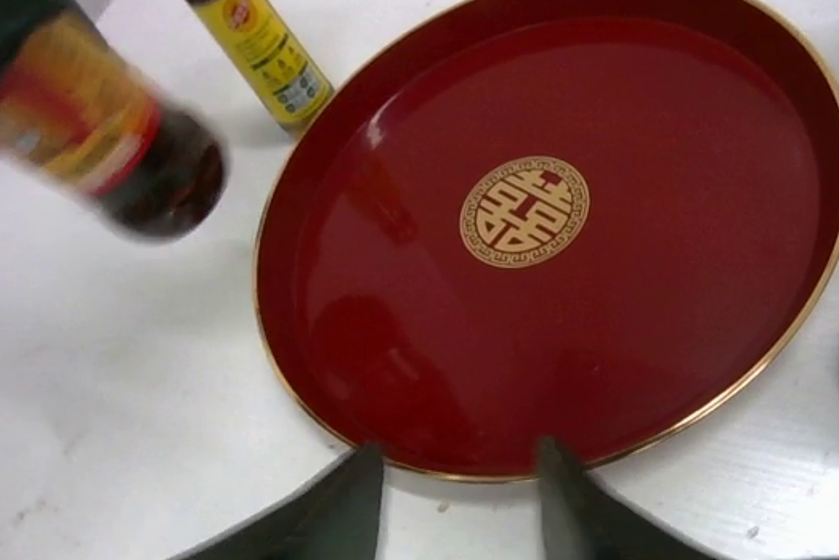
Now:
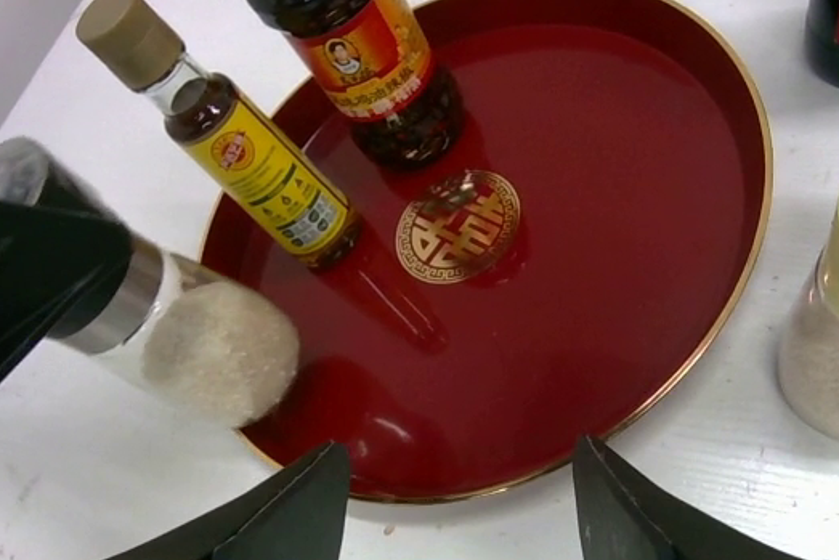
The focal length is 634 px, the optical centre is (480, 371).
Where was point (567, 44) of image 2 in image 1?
[642, 39]
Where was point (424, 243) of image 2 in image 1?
[489, 225]
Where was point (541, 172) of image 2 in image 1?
[612, 165]
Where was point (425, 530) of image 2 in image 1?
[481, 509]
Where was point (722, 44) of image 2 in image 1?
[808, 47]
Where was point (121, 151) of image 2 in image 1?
hidden
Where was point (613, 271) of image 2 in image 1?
[683, 268]
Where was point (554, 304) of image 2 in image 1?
[621, 295]
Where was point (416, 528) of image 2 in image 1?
[471, 507]
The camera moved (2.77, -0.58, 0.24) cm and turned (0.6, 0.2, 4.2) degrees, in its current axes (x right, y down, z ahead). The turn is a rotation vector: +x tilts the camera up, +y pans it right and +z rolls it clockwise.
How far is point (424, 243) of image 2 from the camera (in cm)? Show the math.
In image 1: (489, 225)
Lens distortion: small
With the camera's turn undone = (489, 225) rotated by (-0.6, -0.2, -4.2) degrees = (476, 232)
Disparity in x = 476 - 424 = 52 px
Pixels from centre = 476 - 480 = -4 px
Depth = (focal length · move right - pixels from centre · move ahead) / disparity = (634 · 2.77 - (-4) · 0.24) / 52 = (1756.18 - (-0.96)) / 52 = 1757.14 / 52 = 33.8 cm
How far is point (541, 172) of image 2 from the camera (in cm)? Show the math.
In image 1: (612, 165)
Lens distortion: small
With the camera's turn undone = (612, 165) rotated by (-0.6, -0.2, -4.2) degrees = (594, 163)
Disparity in x = 594 - 541 = 53 px
Pixels from centre = 594 - 480 = 114 px
Depth = (focal length · move right - pixels from centre · move ahead) / disparity = (634 · 2.77 - 114 · 0.24) / 53 = (1756.18 - 27.36) / 53 = 1728.82 / 53 = 32.6 cm
